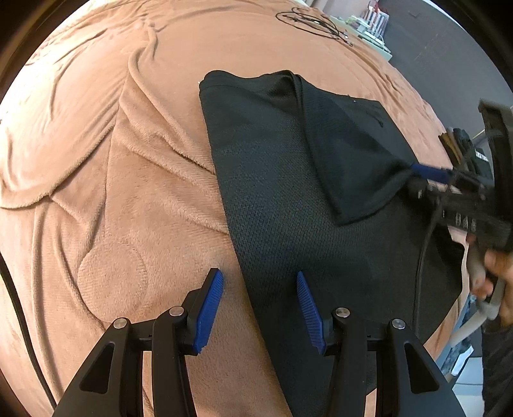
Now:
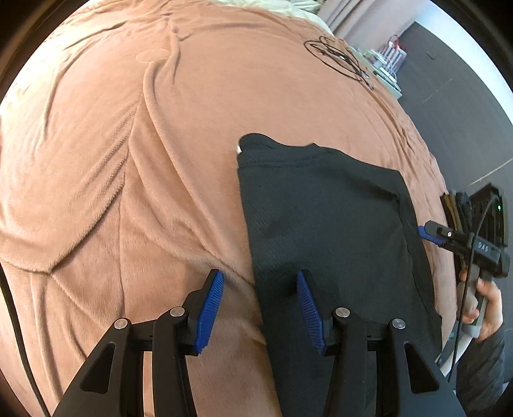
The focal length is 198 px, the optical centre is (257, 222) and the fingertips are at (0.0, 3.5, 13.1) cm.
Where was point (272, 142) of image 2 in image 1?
[232, 76]
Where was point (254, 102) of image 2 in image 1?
[224, 59]
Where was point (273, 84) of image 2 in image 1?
[244, 46]
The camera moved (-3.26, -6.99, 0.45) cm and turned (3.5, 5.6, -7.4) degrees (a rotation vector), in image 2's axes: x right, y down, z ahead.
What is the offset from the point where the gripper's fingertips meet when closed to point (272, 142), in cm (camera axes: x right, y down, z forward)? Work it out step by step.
Same point in image 1: (232, 76)
Lens distortion: too large to triangulate
Estimated depth ≈ 15.6 cm
Right of the camera ≈ 1.2 cm
Down from the camera ≈ -6.7 cm
From the fingertips = (right, down, depth) - fingertips = (1.2, -6.7, 15.6) - (0.0, 3.5, 13.1) = (1.2, -10.2, 2.5) cm
Between the fingers? no
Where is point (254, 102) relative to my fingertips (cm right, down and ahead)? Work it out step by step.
Same point in image 1: (224, 59)
Lens distortion: too large to triangulate
Estimated depth ≈ 19.3 cm
Right of the camera ≈ -0.3 cm
Down from the camera ≈ -13.5 cm
From the fingertips = (right, down, depth) - fingertips = (-0.3, -13.5, 19.3) - (0.0, 3.5, 13.1) = (-0.3, -17.0, 6.2) cm
Between the fingers? no
